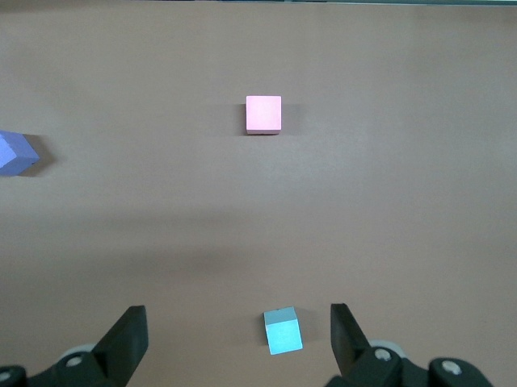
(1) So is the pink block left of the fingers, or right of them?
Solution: Right
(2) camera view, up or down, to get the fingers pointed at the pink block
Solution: Up
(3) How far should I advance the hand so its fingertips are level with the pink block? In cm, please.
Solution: 41.2 centimetres
